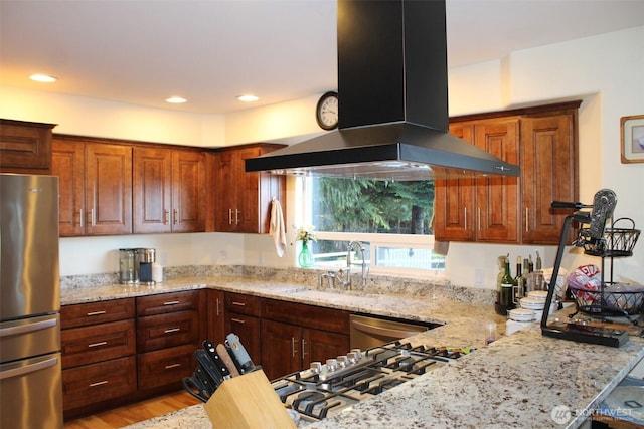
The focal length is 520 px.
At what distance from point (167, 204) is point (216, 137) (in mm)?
832

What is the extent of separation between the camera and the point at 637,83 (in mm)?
2742

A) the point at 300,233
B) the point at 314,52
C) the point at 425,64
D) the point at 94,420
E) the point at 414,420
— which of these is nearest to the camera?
the point at 414,420

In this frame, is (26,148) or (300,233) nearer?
(26,148)

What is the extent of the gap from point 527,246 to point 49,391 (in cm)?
335

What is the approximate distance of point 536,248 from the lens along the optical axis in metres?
3.46

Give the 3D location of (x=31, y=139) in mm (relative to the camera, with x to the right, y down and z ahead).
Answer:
(-2078, -540, 3697)

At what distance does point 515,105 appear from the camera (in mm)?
3141

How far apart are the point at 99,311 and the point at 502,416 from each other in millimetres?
3565

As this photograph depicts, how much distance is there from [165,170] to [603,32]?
11.9 ft

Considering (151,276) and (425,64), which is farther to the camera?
(151,276)

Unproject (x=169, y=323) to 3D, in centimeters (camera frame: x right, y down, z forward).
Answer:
(-133, 95, 450)

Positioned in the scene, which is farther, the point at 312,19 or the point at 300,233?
the point at 300,233

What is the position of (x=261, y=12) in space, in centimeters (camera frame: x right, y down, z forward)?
(-30, -99, 252)

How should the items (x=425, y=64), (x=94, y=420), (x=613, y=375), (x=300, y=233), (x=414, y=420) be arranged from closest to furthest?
1. (x=414, y=420)
2. (x=613, y=375)
3. (x=425, y=64)
4. (x=94, y=420)
5. (x=300, y=233)

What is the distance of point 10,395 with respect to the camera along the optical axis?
10.7 ft

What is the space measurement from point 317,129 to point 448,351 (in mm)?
2438

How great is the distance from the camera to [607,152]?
283 centimetres

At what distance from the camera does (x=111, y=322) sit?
4.12 meters

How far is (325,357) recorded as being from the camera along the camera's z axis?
3795 mm

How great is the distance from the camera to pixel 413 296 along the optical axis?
3.95 meters

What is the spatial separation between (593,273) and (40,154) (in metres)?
3.62

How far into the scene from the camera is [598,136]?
2.89m
